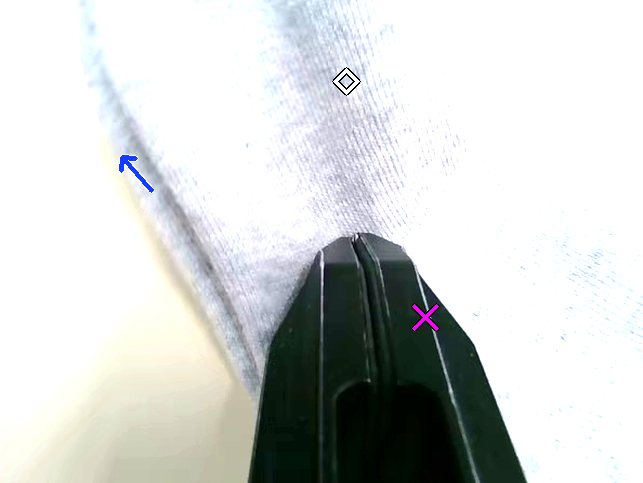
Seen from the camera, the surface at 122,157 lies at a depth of 8.7 centimetres.
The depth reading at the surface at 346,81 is 8.8 centimetres.
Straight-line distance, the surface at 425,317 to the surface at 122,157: 6.7 centimetres.
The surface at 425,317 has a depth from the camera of 6.6 centimetres.
